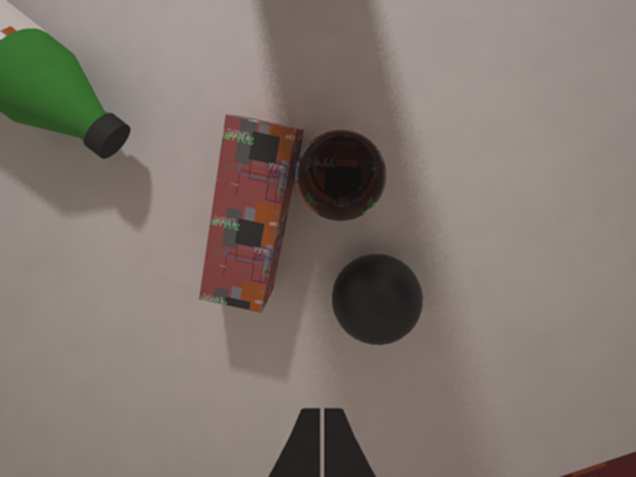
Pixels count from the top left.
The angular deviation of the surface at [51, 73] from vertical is 41 deg.
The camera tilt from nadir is 15 deg.
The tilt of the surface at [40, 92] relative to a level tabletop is 27 deg.
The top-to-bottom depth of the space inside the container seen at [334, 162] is 0.07 m.
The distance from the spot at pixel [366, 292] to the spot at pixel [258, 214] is 0.09 m.
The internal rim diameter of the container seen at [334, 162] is 0.05 m.
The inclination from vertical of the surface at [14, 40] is 47 deg.
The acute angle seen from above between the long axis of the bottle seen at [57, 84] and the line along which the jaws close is 38 deg.
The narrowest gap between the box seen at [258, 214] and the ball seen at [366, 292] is 0.05 m.
